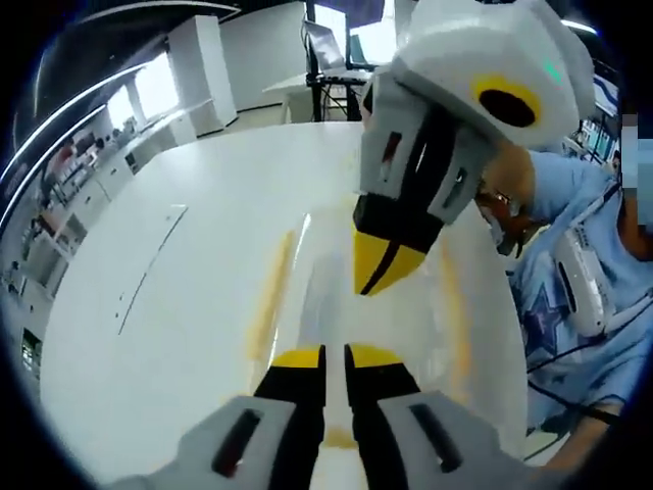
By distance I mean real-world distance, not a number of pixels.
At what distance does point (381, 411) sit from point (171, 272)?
34.9 cm

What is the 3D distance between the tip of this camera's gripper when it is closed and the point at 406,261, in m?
0.062

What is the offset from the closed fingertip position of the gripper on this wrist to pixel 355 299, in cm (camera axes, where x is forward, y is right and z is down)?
(10.7, 2.8, 1.1)

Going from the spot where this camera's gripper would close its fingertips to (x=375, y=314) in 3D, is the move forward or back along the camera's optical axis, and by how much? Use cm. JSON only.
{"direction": "forward", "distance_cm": 9.3}

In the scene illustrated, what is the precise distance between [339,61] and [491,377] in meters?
1.073

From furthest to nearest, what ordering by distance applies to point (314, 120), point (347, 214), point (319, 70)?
point (314, 120)
point (319, 70)
point (347, 214)

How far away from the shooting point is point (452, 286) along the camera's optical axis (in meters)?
0.230

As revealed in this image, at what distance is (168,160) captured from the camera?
2.070ft

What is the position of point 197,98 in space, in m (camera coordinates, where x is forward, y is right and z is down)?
(2.649, -2.448, -2.631)

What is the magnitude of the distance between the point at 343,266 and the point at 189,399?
0.825 feet

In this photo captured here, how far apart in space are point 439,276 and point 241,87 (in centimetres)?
501.5

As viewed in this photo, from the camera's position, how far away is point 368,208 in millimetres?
110

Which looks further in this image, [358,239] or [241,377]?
[241,377]

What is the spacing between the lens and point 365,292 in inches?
5.53

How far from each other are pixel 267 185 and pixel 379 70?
349 millimetres

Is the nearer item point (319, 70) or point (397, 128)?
point (397, 128)

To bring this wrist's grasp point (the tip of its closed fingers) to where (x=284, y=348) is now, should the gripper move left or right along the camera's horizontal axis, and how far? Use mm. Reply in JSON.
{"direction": "left", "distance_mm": 47}

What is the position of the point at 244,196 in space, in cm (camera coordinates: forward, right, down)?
(37.8, -16.7, -9.0)

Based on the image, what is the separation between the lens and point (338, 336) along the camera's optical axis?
0.205 metres

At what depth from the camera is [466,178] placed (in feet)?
0.334

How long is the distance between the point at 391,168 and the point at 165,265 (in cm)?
36.3

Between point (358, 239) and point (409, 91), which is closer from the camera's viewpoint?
point (409, 91)

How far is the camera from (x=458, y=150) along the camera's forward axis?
0.312ft

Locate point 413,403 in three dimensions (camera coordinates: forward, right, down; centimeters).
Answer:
(5.2, 2.6, 5.1)

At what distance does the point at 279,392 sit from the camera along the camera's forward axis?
62mm

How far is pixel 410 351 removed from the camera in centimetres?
18.6

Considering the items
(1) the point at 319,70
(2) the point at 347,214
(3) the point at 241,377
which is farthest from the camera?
(1) the point at 319,70
